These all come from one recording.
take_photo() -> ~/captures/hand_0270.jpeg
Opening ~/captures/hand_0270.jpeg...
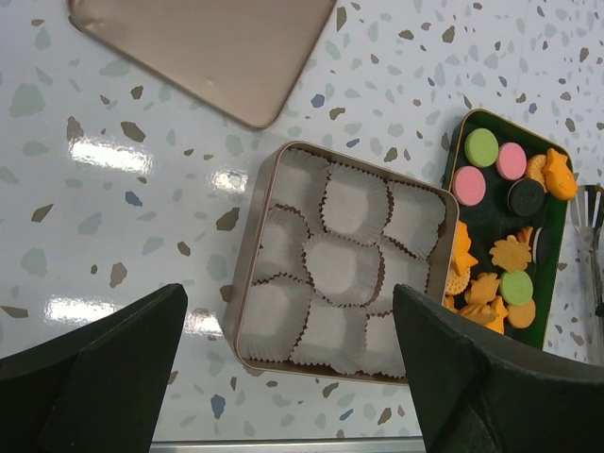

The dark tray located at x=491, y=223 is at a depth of 43.1 centimeters.
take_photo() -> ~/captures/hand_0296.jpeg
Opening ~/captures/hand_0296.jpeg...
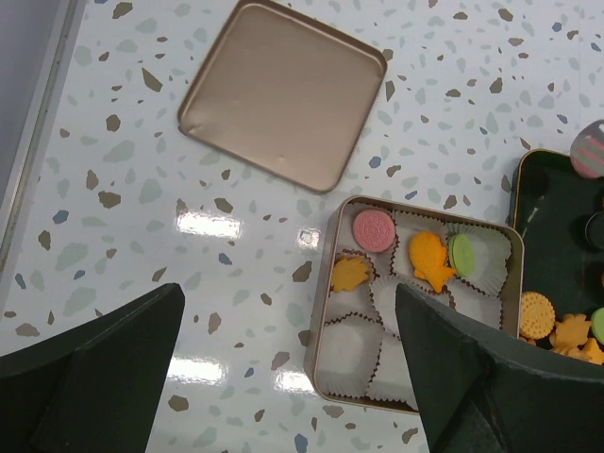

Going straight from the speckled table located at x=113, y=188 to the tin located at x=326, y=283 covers 23.4 centimeters.
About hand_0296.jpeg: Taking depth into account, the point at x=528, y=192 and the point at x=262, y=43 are 34.8 centimeters apart.
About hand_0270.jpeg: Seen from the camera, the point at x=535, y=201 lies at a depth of 42.9 centimeters.
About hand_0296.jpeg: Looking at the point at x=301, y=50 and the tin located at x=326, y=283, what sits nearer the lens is the tin located at x=326, y=283.
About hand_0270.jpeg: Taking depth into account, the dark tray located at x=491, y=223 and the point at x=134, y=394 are 42.5 centimeters apart.
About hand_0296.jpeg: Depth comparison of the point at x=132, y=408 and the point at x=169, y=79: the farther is the point at x=169, y=79.
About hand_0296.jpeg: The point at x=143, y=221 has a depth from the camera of 36.8 centimeters.
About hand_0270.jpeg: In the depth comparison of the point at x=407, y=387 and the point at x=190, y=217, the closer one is the point at x=190, y=217.
